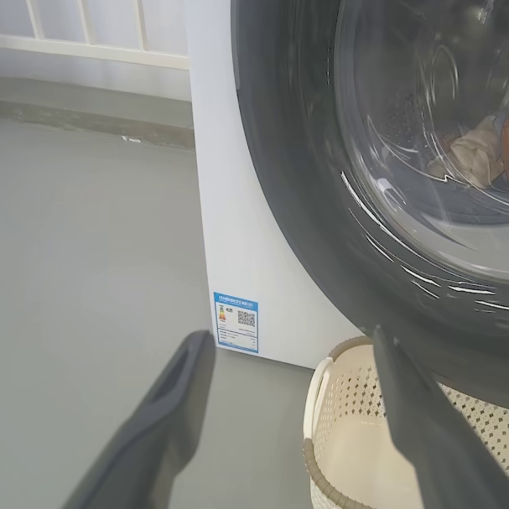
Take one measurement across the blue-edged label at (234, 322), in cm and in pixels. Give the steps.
True span ≈ 6.3 cm
Edge pixels: (215, 322), (257, 322)
Apparent span = 257 - 215 = 42 px
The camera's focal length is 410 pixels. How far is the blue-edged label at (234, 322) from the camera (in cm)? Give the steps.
Distance = focal length * true span / apparent span = 410 * 6.3 / 42 = 61.5 cm
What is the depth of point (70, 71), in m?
1.329
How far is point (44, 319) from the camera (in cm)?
68.5
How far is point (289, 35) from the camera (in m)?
0.342
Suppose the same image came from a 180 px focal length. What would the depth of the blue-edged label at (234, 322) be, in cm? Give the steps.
Distance = focal length * true span / apparent span = 180 * 6.3 / 42 = 27.0 cm
